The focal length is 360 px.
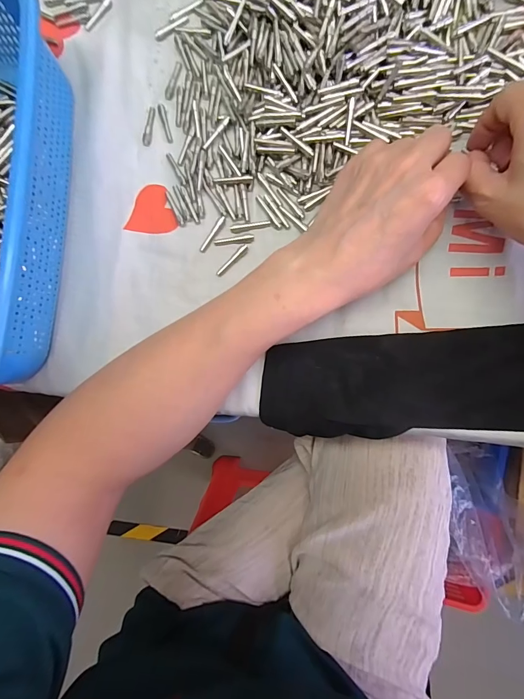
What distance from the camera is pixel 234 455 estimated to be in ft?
3.228

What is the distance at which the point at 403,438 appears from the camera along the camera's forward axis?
0.335 meters

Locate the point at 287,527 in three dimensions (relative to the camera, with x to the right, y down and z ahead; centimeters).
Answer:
(2.9, 19.9, 40.3)

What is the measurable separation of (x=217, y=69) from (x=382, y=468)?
0.360 m

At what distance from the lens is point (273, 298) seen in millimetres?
208

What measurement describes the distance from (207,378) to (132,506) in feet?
2.924

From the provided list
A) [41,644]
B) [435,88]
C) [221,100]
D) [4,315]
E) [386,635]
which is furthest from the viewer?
[386,635]

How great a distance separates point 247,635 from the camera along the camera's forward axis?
1.055 ft

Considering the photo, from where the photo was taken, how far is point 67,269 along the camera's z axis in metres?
0.274

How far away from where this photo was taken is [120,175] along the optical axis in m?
0.273

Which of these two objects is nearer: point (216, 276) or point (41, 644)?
point (41, 644)

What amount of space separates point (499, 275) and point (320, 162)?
0.475 ft

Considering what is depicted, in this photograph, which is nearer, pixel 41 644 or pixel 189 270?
pixel 41 644

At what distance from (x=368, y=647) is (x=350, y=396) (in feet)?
0.900

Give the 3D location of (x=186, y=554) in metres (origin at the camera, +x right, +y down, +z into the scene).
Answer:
(-0.087, 0.236, 0.414)

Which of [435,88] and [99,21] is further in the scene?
[99,21]

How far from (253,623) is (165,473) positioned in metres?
0.699

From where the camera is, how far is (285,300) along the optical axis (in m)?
0.208

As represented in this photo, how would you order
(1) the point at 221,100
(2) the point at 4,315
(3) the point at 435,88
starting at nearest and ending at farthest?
1. (2) the point at 4,315
2. (3) the point at 435,88
3. (1) the point at 221,100

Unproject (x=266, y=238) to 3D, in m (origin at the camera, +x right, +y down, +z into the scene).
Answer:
(0.003, -0.080, 0.261)

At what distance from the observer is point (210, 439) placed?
100.1 centimetres

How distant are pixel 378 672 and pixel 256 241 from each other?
1.329 ft

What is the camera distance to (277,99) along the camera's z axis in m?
0.252
